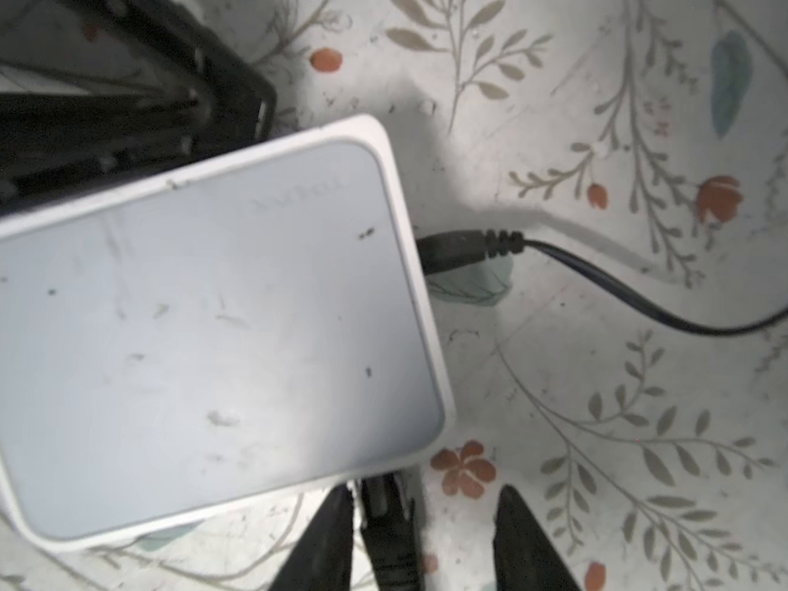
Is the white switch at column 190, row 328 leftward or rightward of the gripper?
Left.

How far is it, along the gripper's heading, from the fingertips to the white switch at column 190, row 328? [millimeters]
Approx. 11 mm.

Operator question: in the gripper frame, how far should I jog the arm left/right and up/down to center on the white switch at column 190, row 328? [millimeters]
49 mm to the left; 40 mm up.

